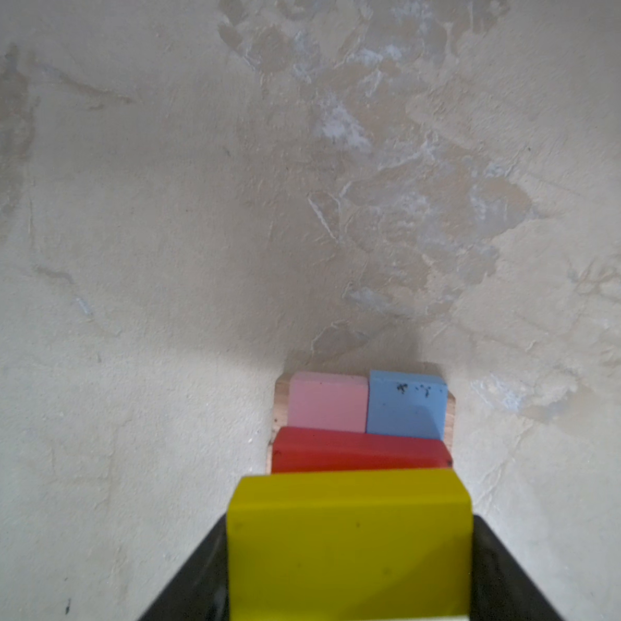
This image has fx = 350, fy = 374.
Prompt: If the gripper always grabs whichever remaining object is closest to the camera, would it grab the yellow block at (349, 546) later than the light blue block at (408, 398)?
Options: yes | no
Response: no

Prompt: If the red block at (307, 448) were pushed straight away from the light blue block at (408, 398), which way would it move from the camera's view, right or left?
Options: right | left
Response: left

